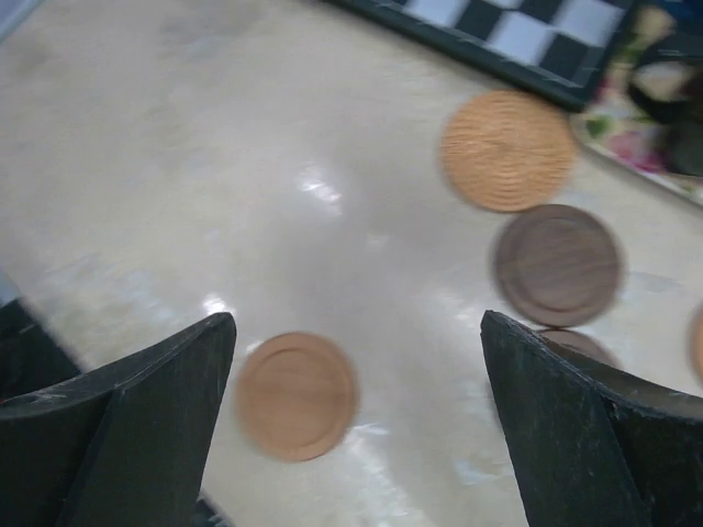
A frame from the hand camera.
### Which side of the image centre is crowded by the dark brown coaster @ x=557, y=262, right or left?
right

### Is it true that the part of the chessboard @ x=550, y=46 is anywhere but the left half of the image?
yes

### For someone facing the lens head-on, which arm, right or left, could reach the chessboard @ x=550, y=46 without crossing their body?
left

